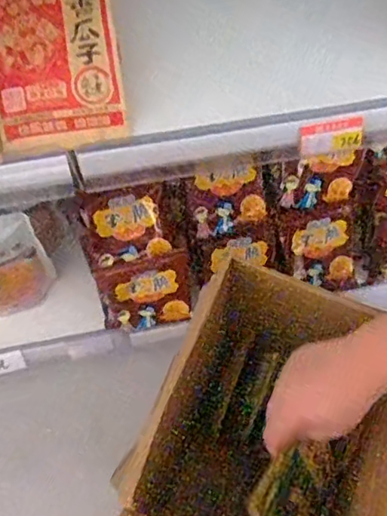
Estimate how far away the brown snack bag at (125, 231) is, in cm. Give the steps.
Endpoints: (80, 235), (183, 217)
Physical span ≈ 15.7 cm
Span in the image = √((183 − 80)² + (235 − 217)²) = 105 px
Focal length ≈ 570 px
Depth = focal length × physical span / span in the image = 570 × 15.7 / 105 = 85.2 cm
